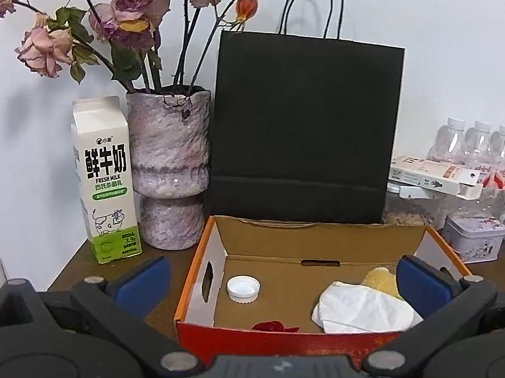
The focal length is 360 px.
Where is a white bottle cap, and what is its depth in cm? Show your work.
Position in the image: (243, 288)
Edge pixels: (225, 289), (260, 289)
Apparent size = 260 - 225 = 35 px
Physical size ≈ 4.2 cm
Distance from the camera = focal length × physical size / apparent size = 360 × 4.2 / 35 = 43.2 cm
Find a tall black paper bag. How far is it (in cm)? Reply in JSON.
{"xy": [305, 125], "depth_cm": 46.8}
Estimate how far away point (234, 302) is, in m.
0.41
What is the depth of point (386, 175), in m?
0.48
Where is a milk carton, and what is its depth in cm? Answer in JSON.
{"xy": [105, 182], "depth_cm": 42.9}
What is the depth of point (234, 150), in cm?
47.4
